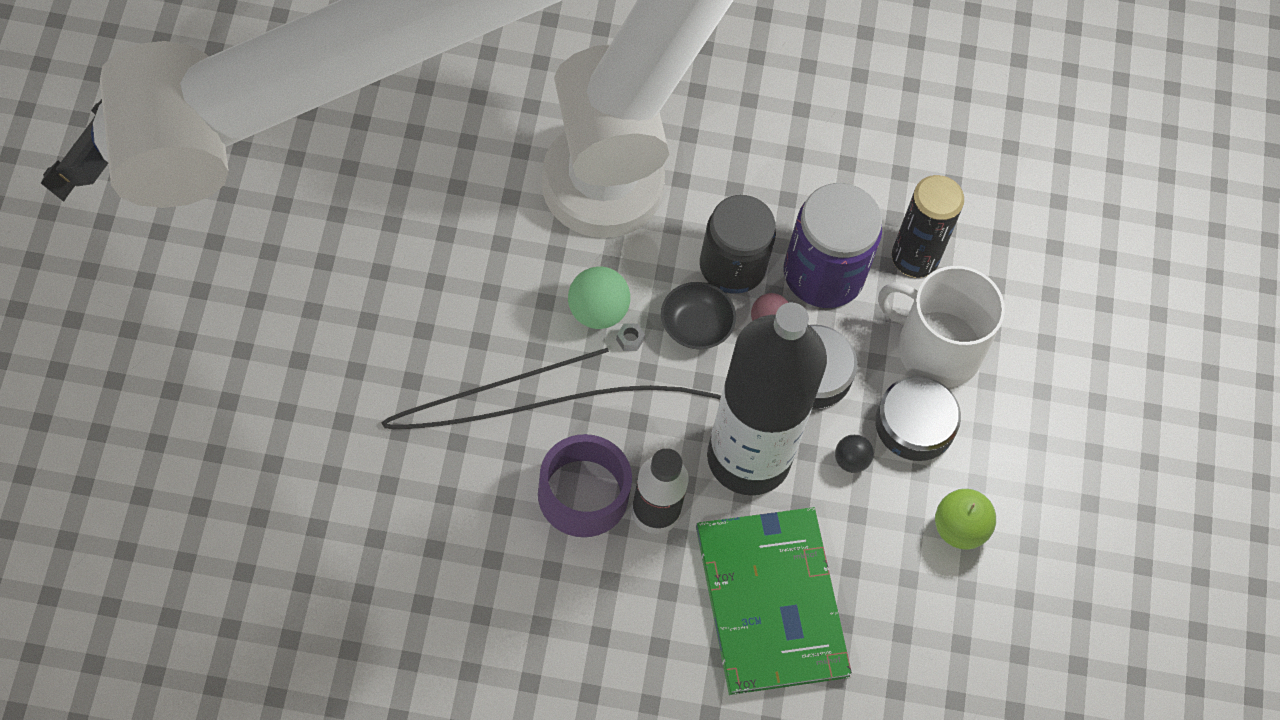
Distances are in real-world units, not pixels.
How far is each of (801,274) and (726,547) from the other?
30.7 cm

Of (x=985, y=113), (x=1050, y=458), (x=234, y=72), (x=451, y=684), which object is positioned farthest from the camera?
(x=985, y=113)

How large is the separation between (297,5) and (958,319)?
815mm

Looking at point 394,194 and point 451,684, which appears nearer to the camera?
point 451,684

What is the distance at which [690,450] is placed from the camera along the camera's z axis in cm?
227.3

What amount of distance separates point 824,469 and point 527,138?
0.50 meters

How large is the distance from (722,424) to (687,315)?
0.21 m

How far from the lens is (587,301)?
227.5cm

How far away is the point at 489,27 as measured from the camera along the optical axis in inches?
76.21

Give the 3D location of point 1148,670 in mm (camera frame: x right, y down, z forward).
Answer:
(508, 310, 2206)

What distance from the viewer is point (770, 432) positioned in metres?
2.12

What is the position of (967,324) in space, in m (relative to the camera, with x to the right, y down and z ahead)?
(0.350, -0.038, 2.360)

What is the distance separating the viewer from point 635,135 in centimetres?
221.4

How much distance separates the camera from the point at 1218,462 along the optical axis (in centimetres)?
231.6

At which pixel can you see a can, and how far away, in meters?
(918,418), 2.271 meters

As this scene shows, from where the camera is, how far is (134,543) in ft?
7.15

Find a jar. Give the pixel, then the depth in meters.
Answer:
(738, 244), 2.275 meters

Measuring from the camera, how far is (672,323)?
2328mm

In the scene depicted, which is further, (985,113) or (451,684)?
(985,113)
